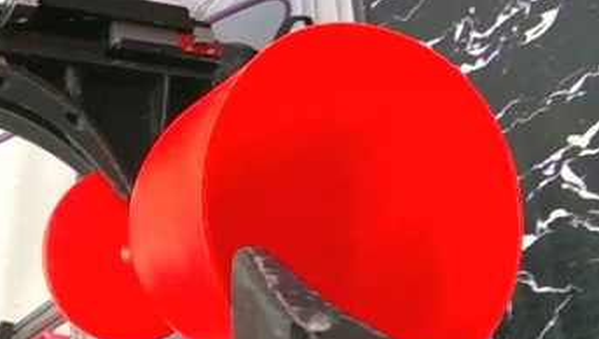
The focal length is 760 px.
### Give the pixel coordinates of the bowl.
(344,179)

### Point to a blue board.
not in frame

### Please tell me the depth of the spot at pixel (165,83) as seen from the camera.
about 31.1 cm

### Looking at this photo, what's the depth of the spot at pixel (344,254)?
about 18.1 cm

